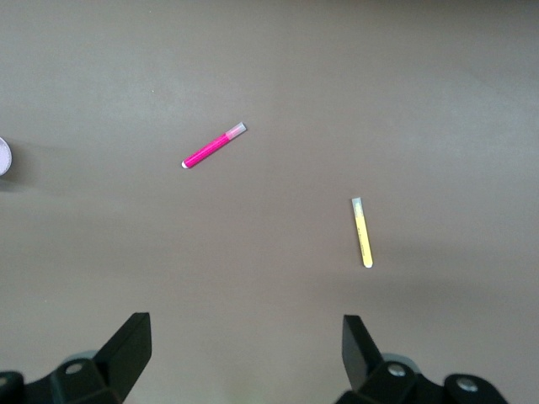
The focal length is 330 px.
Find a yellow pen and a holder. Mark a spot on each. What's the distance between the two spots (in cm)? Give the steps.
Yellow pen: at (363, 232), depth ≈ 60.1 cm
Holder: at (3, 157), depth ≈ 59.9 cm
Offset across the image ≈ 68.1 cm
Depth offset = 60.1 - 59.9 = 0.2 cm
Straight-line distance = sqrt(offset across the image^2 + depth offset^2) = sqrt(68.1^2 + 0.2^2) = 68.1 cm
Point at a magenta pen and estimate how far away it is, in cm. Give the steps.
Position in the image: (214, 146)
Edges: (182, 167), (244, 125)
Apparent span = sqrt((244 - 182)^2 + (167 - 125)^2) = 75 px
Real span ≈ 13.7 cm
Depth = focal length * real span / apparent span = 330 * 13.7 / 75 = 60.3 cm
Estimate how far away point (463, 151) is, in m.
0.579
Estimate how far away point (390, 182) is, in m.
0.592
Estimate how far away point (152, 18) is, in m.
0.570
